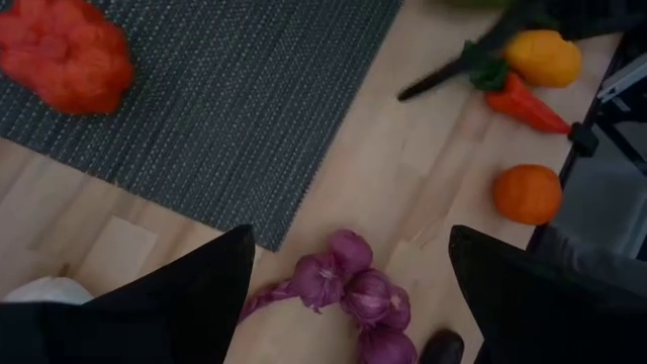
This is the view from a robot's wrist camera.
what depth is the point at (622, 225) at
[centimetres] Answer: approximately 201.1 cm
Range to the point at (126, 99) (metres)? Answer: approximately 0.276 m
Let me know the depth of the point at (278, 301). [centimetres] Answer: approximately 33.8 cm
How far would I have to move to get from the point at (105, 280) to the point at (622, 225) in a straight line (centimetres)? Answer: approximately 267.5 cm
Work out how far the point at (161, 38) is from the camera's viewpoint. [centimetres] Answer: approximately 28.0 cm
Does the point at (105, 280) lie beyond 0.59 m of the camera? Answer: no
